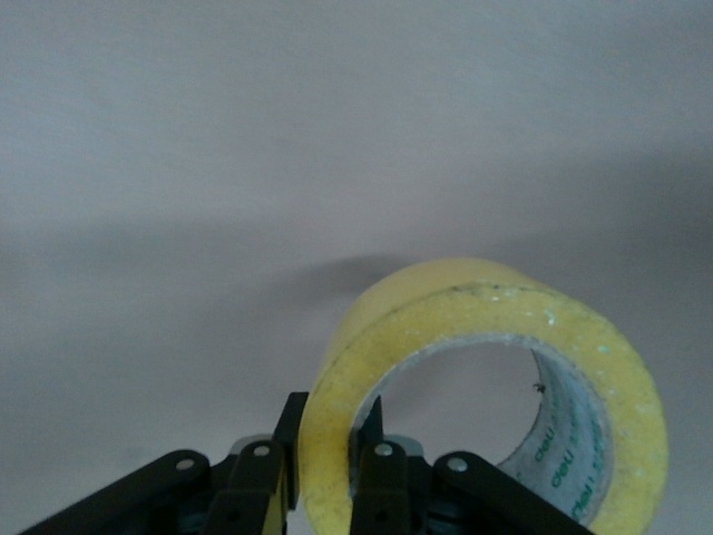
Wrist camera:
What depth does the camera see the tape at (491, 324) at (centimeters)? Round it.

Estimated at 12 cm.

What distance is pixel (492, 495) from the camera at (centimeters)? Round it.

10 cm, roughly.

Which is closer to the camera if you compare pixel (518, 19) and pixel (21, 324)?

Pixel (518, 19) is in front.

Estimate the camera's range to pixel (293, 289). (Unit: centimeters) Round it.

It's roughly 26 cm from the lens.

